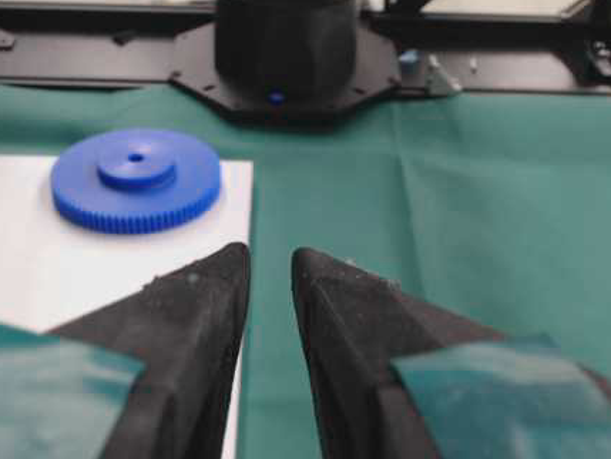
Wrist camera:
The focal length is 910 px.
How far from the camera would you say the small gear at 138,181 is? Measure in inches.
I'd say 23.8 in.

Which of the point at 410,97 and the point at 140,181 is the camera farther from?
The point at 410,97 is further.

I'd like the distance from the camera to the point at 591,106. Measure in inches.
It's about 29.9 in away.

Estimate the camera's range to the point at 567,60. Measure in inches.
I'd estimate 34.4 in.

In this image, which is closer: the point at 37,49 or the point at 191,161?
The point at 191,161 sits closer.

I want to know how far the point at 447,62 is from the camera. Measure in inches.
That's 33.9 in.

